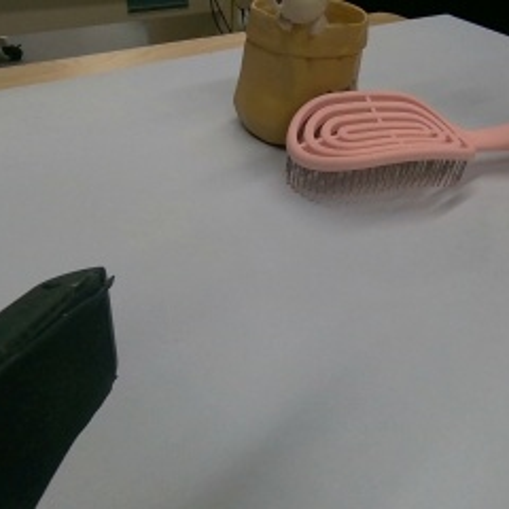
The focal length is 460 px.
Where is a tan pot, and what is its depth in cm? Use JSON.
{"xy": [300, 64], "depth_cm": 27.4}
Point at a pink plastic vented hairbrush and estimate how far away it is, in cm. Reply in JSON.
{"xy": [372, 143], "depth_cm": 26.3}
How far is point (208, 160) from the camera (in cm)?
29.0
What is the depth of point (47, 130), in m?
0.297
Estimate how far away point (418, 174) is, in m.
0.285
